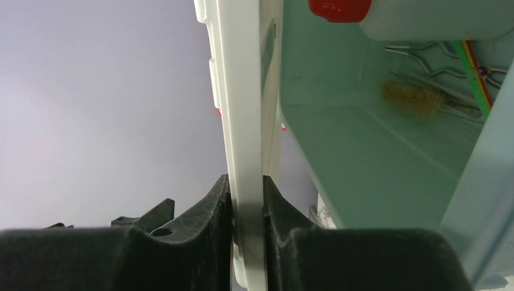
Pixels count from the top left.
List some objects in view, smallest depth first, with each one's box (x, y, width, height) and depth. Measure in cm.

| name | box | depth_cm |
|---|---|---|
| green plastic stick | [455, 41, 35, 78] | 21.1 |
| bristle brush | [381, 81, 103, 43] | 27.4 |

